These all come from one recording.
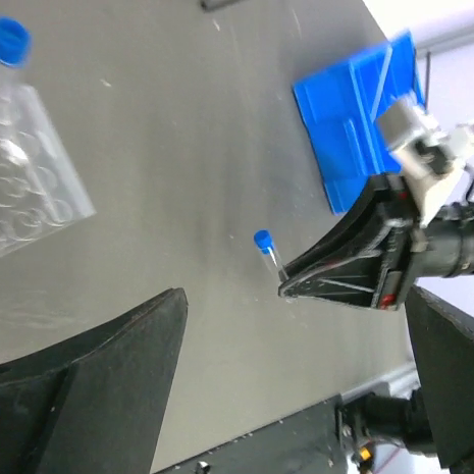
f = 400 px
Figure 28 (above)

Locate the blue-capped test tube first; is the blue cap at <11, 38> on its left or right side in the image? Left.
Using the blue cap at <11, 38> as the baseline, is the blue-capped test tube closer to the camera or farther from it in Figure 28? Farther.
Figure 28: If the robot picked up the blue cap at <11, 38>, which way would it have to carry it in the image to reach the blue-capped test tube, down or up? Down.
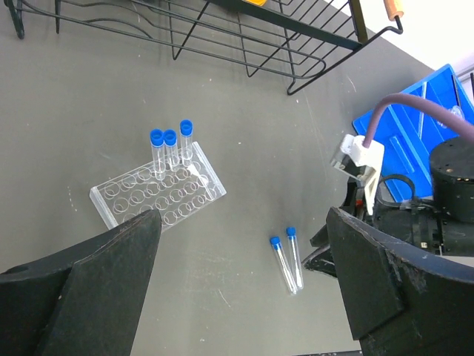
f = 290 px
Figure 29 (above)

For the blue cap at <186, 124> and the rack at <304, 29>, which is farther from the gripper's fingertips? The rack.
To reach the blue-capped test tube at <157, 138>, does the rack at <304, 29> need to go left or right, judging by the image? Left.
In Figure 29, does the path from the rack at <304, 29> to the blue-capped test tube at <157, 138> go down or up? Down.
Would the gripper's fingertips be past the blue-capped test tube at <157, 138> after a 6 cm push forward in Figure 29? No.
